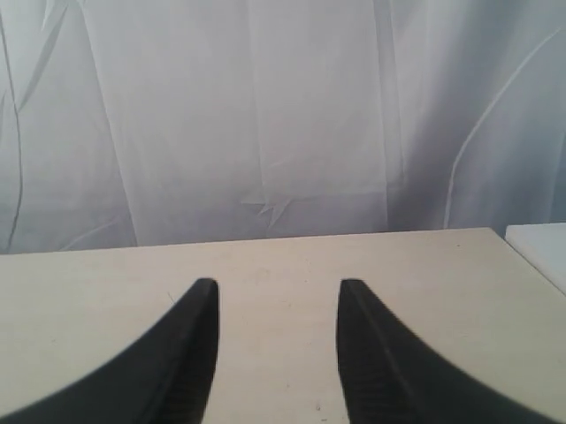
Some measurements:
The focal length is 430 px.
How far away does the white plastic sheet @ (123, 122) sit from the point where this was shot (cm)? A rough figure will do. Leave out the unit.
72
